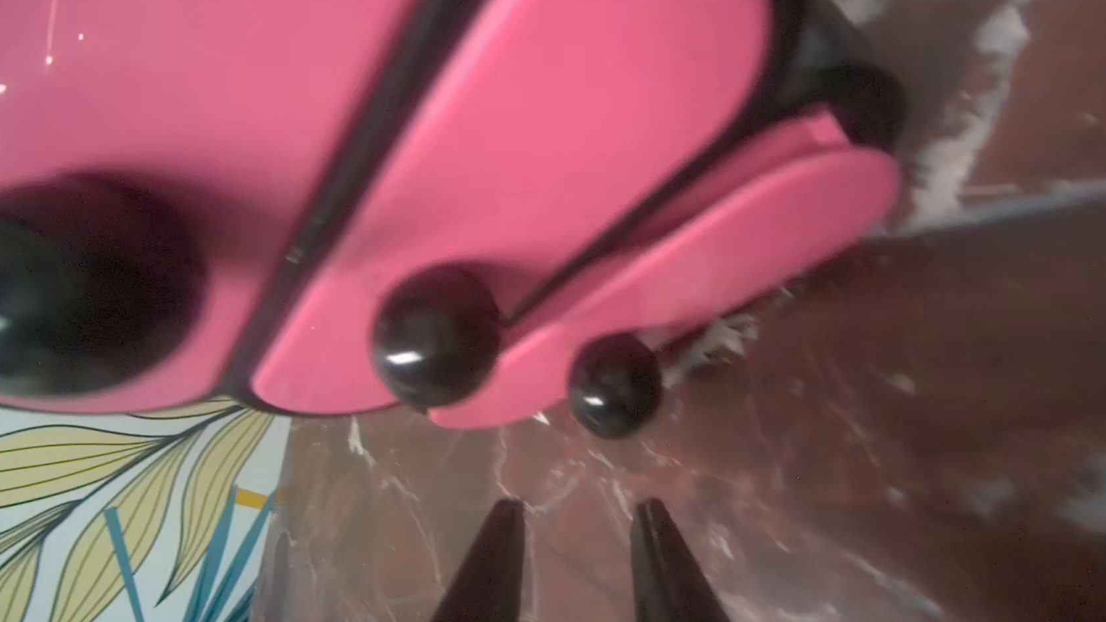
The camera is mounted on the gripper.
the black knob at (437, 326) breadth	1.1 inches
